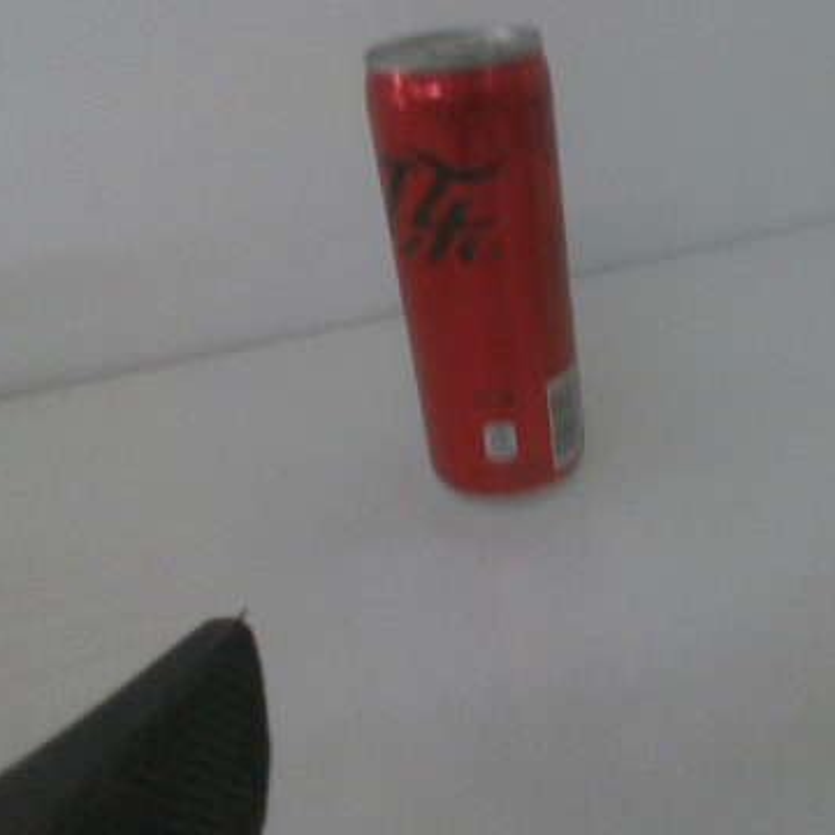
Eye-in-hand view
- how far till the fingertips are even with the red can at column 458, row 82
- 18.9 centimetres forward.
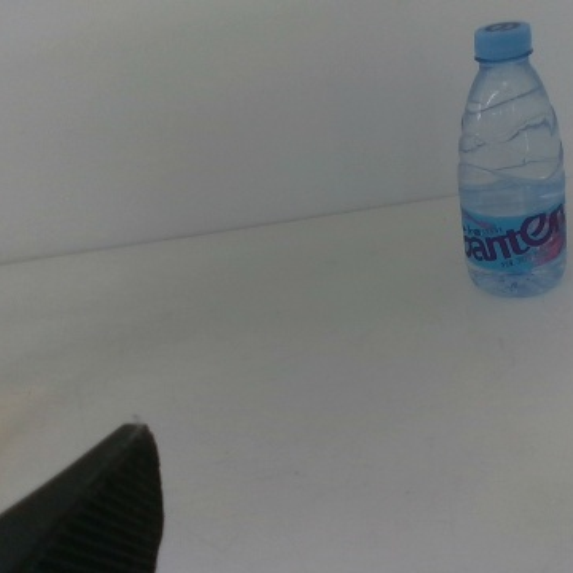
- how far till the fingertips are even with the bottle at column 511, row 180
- 32.8 centimetres forward.
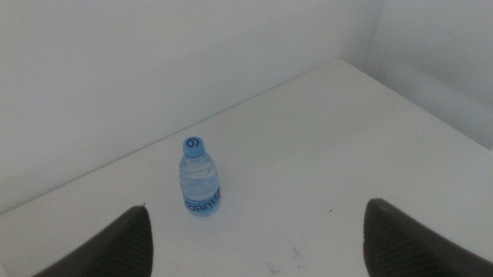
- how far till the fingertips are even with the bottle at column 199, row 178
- 37.5 centimetres forward.
